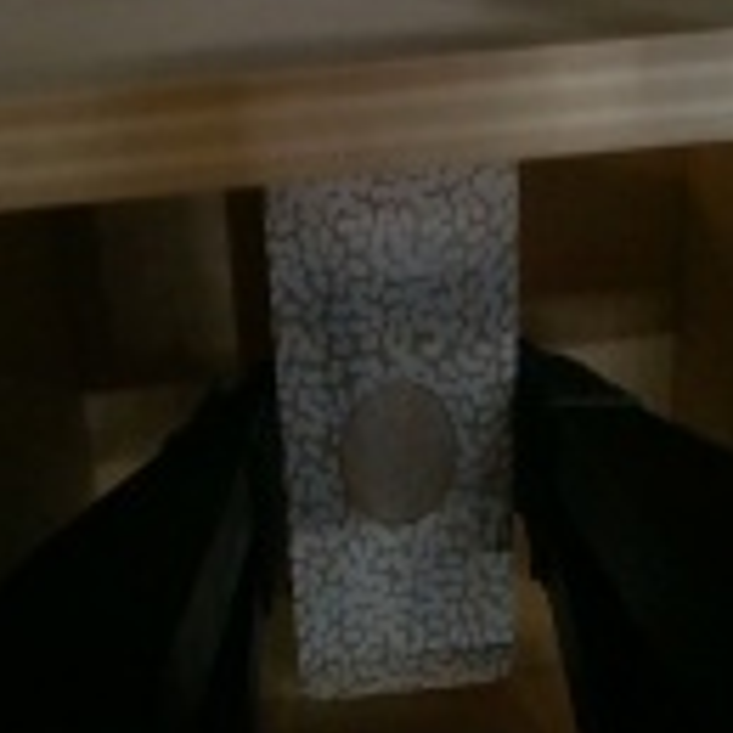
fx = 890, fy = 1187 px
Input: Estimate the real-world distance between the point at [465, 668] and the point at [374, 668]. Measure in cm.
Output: About 1.3 centimetres, straight-line.
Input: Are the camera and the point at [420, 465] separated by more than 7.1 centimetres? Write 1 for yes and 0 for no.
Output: 1
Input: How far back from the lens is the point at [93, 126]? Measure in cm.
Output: Depth: 5.6 centimetres.
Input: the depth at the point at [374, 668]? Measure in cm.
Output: 13.3 centimetres or so.
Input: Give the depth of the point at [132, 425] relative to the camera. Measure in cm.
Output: Approximately 15.2 centimetres.
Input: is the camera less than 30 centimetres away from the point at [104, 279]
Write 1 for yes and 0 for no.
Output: 1
